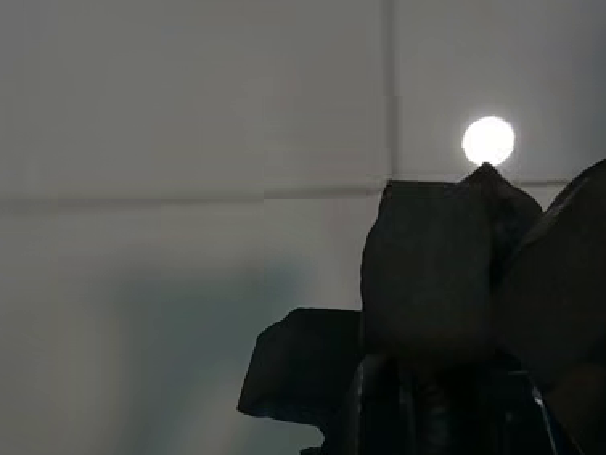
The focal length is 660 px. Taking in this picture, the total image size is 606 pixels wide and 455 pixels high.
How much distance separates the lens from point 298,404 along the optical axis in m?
0.122

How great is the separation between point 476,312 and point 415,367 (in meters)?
0.014

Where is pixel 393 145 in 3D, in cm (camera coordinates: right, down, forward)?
(8.5, -7.6, 61.5)

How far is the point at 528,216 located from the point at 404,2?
51.7cm

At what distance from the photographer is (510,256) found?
118mm

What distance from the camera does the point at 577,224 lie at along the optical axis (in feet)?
0.387

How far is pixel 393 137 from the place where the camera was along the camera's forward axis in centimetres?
61.4

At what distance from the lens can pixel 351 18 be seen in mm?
604

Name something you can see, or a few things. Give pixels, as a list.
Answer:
- white tiled floor (95, 84)

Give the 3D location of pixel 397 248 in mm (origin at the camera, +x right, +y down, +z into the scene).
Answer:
(16, 4, 108)

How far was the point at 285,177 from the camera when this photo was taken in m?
0.632

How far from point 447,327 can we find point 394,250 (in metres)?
0.016

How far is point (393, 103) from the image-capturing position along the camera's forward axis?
2.010 ft

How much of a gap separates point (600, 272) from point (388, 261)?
42 mm

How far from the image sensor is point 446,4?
59.7 centimetres
